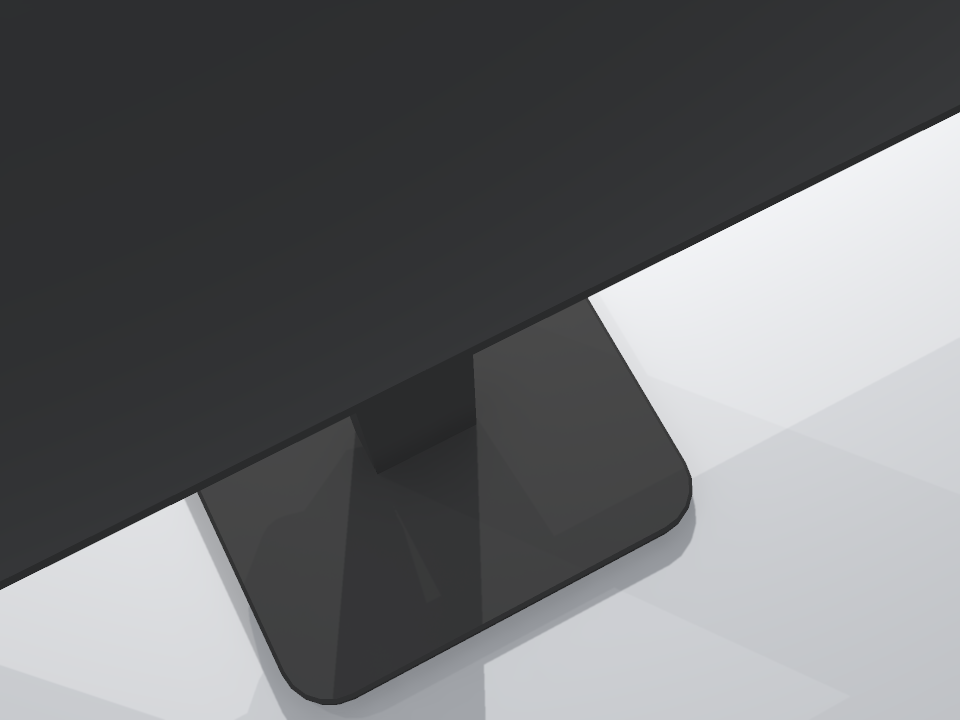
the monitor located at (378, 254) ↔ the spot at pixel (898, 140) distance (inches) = 10.4
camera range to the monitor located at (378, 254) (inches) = 15.4
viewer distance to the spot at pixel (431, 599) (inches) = 24.5
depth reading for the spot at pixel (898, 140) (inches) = 21.5
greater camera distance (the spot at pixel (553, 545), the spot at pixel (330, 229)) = spot at pixel (553, 545)
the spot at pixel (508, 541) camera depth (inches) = 24.9
